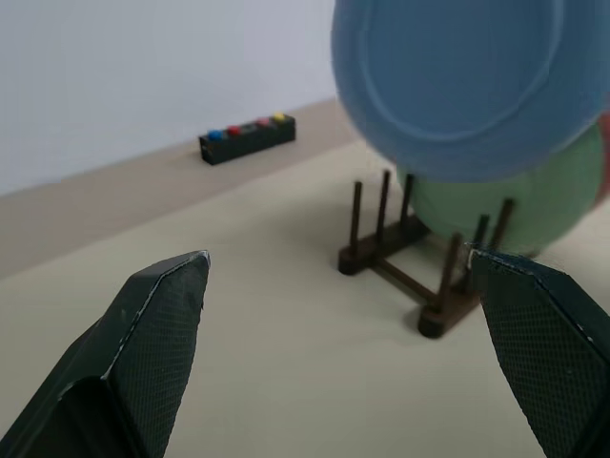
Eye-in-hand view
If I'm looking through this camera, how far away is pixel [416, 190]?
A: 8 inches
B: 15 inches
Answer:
B
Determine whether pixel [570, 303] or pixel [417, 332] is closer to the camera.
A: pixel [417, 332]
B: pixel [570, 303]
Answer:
B
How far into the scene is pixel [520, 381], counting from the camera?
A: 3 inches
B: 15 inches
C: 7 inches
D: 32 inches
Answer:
A
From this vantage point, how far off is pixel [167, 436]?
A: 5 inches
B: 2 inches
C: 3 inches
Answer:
C
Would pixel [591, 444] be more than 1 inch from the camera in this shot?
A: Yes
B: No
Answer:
A
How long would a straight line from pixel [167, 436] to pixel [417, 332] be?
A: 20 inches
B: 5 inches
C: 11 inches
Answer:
C
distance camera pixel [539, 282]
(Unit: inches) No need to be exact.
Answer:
3 inches
